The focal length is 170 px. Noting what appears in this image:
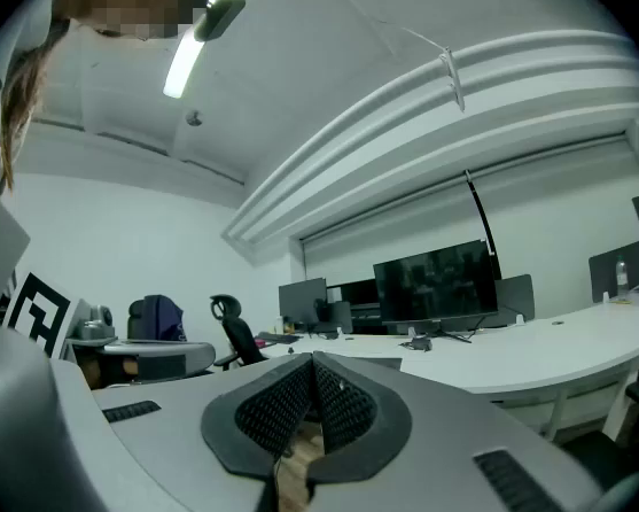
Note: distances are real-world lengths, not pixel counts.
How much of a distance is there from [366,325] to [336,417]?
61.22 inches

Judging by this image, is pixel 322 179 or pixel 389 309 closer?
pixel 389 309

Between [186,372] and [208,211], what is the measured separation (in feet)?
8.19

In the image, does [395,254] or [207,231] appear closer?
[395,254]

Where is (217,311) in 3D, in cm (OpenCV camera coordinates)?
(-119.8, 64.0, 177.7)

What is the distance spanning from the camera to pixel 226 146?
6.987 feet

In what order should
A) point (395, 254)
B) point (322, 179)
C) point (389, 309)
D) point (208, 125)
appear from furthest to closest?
1. point (208, 125)
2. point (322, 179)
3. point (395, 254)
4. point (389, 309)

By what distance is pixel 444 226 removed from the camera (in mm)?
1106

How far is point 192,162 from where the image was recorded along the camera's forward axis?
6.763 ft

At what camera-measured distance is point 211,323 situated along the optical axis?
1704 millimetres

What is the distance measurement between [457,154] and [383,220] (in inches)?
29.38

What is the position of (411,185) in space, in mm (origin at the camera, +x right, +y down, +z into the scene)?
(683, -533, 1184)

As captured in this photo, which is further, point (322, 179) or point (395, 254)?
point (322, 179)

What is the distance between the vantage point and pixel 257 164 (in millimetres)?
2531

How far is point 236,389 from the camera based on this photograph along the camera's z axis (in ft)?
0.19

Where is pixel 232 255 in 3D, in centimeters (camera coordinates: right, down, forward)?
(-115.9, -2.0, 215.3)

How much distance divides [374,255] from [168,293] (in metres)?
2.11

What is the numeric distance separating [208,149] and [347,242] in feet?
8.01

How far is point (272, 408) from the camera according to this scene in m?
0.06

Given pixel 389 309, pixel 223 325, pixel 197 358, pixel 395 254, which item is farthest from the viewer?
pixel 395 254

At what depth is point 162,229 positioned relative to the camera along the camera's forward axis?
61.69 inches

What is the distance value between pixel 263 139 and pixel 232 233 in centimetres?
138.9

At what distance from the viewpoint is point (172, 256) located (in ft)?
5.21
